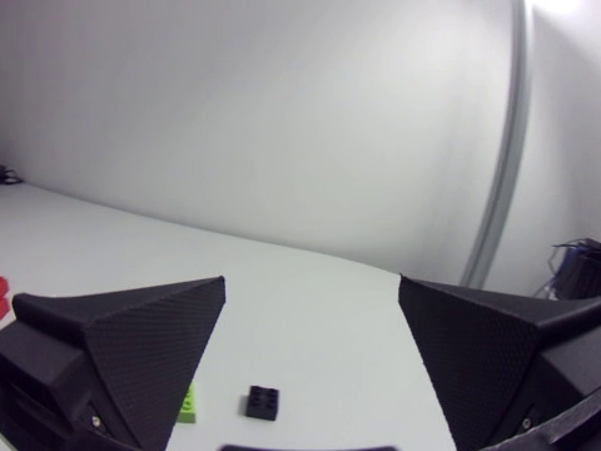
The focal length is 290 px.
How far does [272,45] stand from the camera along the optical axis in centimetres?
66.9

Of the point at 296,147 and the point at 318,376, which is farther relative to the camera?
the point at 296,147

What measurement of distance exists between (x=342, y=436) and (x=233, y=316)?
0.246 meters

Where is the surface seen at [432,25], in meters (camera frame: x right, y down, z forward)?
(0.409, -0.627, 0.663)

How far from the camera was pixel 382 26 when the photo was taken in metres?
0.665

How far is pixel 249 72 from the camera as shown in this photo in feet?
2.252

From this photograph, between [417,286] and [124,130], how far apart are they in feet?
2.895

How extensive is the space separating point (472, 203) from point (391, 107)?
1.399 ft

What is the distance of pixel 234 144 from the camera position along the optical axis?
738 mm

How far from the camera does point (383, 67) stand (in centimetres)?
70.1

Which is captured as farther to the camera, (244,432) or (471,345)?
(244,432)

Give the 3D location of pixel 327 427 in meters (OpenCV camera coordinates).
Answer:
(0.024, 0.210, 0.240)

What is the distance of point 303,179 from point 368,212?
0.212 m

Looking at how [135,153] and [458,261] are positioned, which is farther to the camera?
[458,261]

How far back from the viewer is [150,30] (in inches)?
24.39

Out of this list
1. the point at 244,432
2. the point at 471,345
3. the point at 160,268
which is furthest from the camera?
the point at 160,268

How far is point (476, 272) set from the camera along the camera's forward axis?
2.045 ft

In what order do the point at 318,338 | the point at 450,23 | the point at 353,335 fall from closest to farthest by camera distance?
1. the point at 318,338
2. the point at 353,335
3. the point at 450,23

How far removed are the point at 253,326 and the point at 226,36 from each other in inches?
28.75

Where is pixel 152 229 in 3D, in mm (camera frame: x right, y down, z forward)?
(-386, 15, 671)

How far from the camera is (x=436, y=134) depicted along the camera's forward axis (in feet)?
2.503

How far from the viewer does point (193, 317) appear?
8.5 centimetres

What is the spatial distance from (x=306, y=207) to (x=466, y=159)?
539 millimetres
